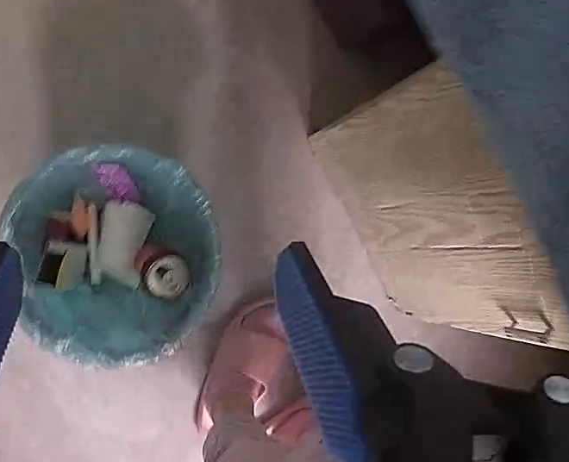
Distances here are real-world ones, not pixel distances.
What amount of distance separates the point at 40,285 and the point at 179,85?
0.369 meters

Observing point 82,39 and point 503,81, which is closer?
point 503,81

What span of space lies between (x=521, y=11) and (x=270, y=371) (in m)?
0.613

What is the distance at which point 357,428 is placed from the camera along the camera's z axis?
0.075 metres

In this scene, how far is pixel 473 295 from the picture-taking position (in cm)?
60.0

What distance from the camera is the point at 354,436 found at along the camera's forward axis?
7.5 centimetres

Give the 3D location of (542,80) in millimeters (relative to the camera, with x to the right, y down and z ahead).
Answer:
(139, -69, 248)

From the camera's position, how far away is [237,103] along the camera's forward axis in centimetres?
78.8

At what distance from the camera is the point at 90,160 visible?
0.535 metres

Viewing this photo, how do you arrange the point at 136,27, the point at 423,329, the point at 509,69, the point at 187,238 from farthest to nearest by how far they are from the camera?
1. the point at 423,329
2. the point at 136,27
3. the point at 187,238
4. the point at 509,69

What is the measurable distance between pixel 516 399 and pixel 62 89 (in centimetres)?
76.4

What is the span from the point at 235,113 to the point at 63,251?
1.090 feet

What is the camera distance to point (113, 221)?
64.3 centimetres

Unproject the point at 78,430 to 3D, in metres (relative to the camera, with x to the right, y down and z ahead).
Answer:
(-0.309, 0.334, 0.772)

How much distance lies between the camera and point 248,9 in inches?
31.10

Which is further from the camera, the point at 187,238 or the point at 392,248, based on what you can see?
the point at 392,248

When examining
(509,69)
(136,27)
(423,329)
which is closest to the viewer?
(509,69)

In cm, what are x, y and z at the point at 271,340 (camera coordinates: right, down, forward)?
(-1.5, 15.7, 76.2)

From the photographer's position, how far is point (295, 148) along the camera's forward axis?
81.7cm

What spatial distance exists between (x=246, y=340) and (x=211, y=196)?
21.9cm

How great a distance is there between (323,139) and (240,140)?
0.128 meters

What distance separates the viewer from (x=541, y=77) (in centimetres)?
24.7
